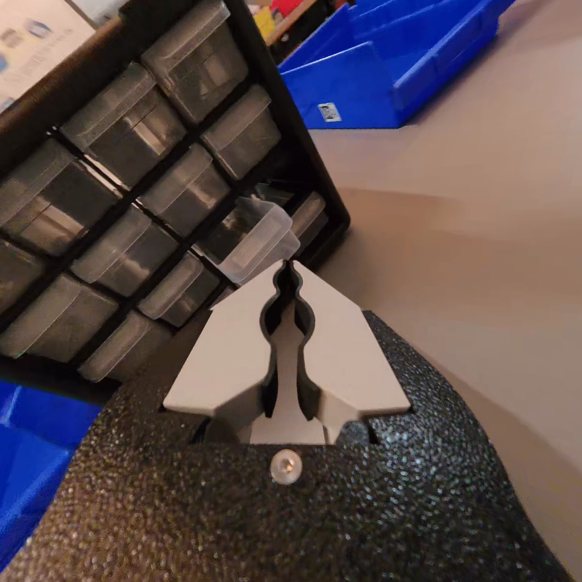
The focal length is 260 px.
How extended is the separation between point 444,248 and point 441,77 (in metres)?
0.265

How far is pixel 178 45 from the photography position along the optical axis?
0.455 ft

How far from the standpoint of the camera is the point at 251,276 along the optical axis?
0.164m

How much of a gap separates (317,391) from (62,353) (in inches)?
7.52

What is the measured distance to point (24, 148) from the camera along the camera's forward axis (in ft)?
0.407

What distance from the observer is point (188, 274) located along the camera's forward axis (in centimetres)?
19.7

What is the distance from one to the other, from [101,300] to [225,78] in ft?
0.549

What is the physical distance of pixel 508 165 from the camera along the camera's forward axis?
0.219 m

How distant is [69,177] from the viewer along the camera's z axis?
0.142m

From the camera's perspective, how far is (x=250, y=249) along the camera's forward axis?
0.158 meters

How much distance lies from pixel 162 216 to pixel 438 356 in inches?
7.98

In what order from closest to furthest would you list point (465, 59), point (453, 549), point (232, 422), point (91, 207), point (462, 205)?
point (453, 549) → point (232, 422) → point (91, 207) → point (462, 205) → point (465, 59)

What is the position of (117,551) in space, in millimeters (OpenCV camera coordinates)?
(-27, 40, 40)

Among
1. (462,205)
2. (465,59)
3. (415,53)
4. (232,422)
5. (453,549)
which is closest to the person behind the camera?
(453,549)

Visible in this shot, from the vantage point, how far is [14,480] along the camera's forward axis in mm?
342

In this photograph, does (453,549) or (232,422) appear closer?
(453,549)

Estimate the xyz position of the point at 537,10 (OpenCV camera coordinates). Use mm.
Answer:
(310, -353, 326)

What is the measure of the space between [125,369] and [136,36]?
0.208m

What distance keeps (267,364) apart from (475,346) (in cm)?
14.4

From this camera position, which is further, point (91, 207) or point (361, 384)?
point (91, 207)

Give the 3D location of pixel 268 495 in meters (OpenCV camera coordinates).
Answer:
(-0.004, 0.037, 0.046)

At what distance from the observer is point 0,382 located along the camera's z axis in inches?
15.98

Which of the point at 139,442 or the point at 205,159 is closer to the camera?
the point at 139,442
